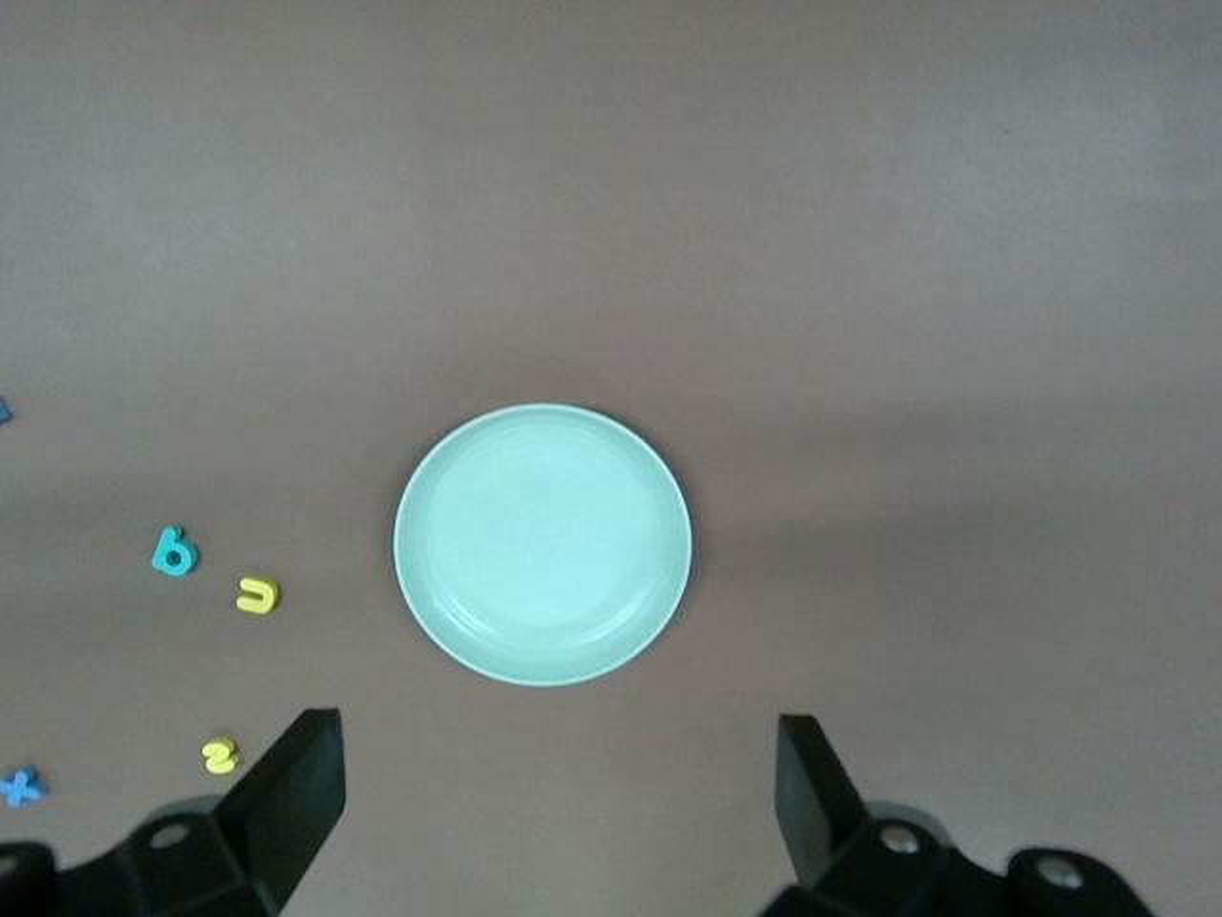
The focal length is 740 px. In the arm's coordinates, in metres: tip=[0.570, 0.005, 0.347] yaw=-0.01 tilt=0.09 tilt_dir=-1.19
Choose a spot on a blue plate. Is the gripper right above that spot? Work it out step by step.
Blue plate: at (541, 524)
Where the gripper would land: (577, 451)
Gap right in the picture ≈ -0.025 m
Gap up in the picture ≈ -0.052 m
Picture right, in the arm's axes = (cos(yaw), sin(yaw)) = (cos(-0.01), sin(-0.01)) = (1.000, -0.010)
Picture up, in the arm's axes = (-sin(yaw), cos(yaw)) = (0.010, 1.000)
Move = gap right × picture right + gap up × picture up = -0.025 × (1.000, -0.010) + (-0.052) × (0.010, 1.000) = (-0.026, -0.052) m
Goal = tip + move = (0.570, 0.005) + (-0.026, -0.052) = (0.544, -0.047) m
Distance to move = √((-0.026)² + (-0.052)²) = 0.058 m
Lined up (within 0.02 m)? 0.058 ≥ 0.02, so no
